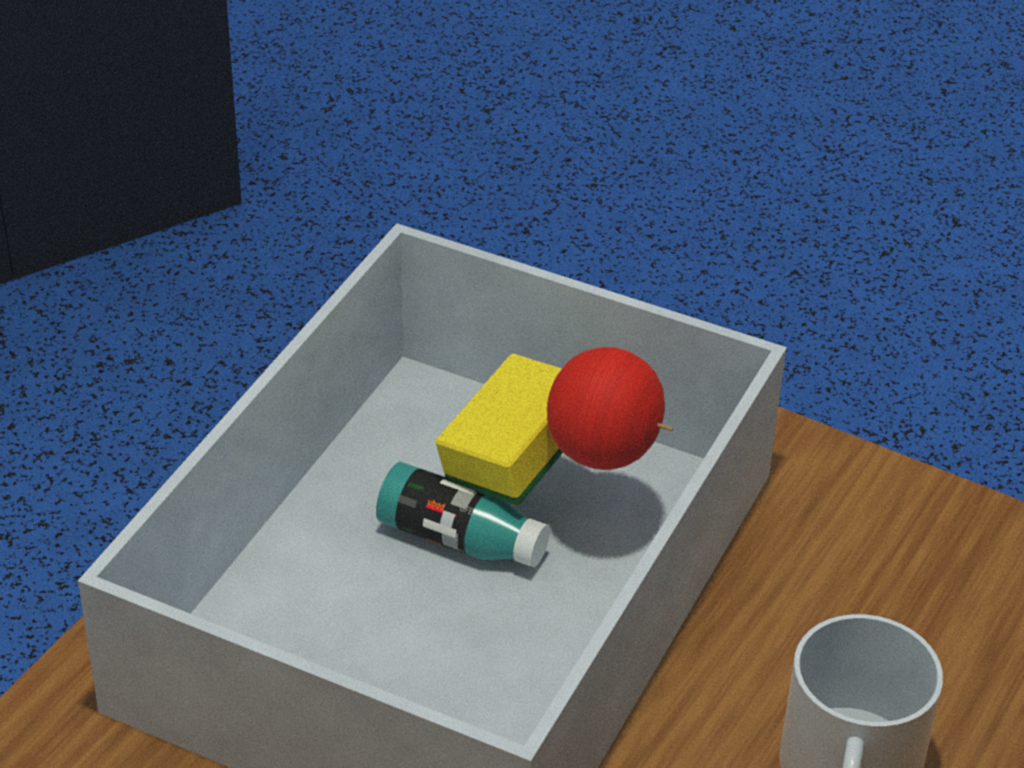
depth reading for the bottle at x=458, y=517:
1.5 m
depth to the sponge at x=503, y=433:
1.5 m
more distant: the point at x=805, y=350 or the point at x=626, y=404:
the point at x=805, y=350
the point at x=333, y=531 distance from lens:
1.5 m
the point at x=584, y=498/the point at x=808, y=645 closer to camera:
the point at x=808, y=645
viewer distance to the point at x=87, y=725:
1.4 m
